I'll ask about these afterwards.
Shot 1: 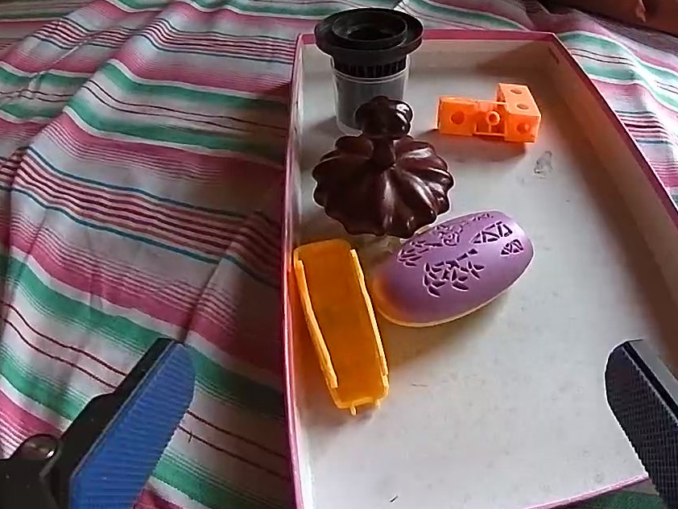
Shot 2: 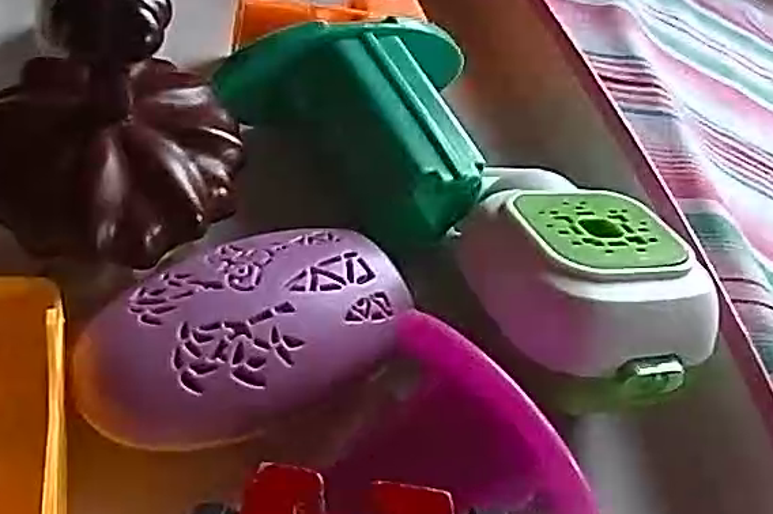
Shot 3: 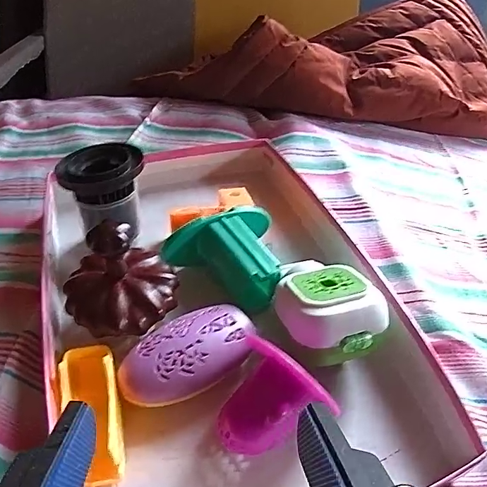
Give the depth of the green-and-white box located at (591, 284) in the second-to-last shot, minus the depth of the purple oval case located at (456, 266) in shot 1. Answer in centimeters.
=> -3.2 centimeters
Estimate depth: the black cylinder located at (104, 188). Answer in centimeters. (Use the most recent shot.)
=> 25.0 centimeters
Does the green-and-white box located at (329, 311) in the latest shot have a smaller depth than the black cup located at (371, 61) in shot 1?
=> Yep
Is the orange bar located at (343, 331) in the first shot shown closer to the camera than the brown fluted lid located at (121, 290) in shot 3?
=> Yep
